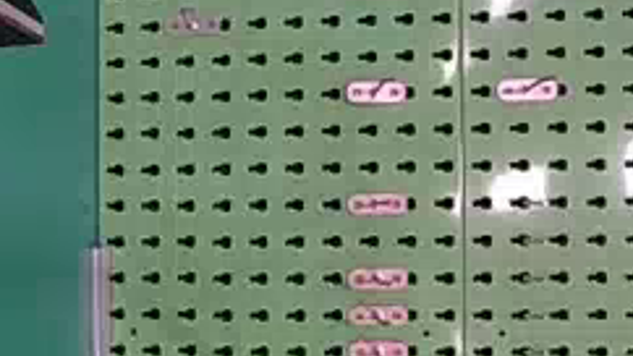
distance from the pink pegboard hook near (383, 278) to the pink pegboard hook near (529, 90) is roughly 0.317 metres
